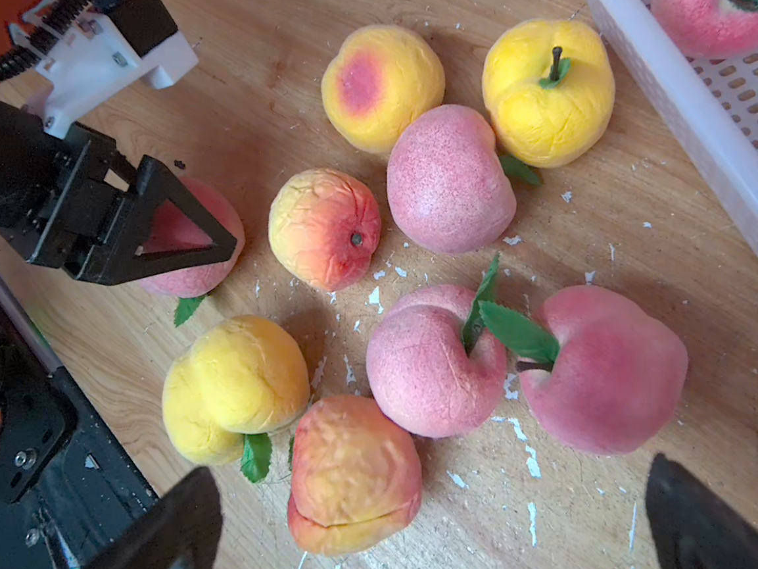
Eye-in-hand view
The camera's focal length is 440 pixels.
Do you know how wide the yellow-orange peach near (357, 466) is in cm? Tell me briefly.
Best guess: 7 cm.
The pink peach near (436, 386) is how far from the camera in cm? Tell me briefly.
Estimated at 21 cm.
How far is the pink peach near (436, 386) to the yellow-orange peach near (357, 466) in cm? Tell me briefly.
I'd say 5 cm.
